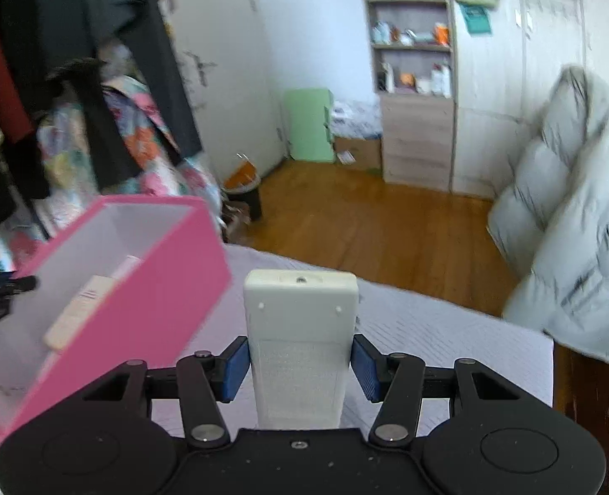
What is the depth value of the surface at column 436, row 414 in cm?
19.7
What is the depth value of the surface at column 296, row 336 in cm?
11.7
What is the depth value of the surface at column 195, row 416 in cm?
5.9
What is the depth value of the surface at column 421, row 43 in cm?
143.3
What is the depth value of the surface at column 309, row 149 in cm?
242.8
What is the depth value of the surface at column 287, row 348 in cm?
11.9
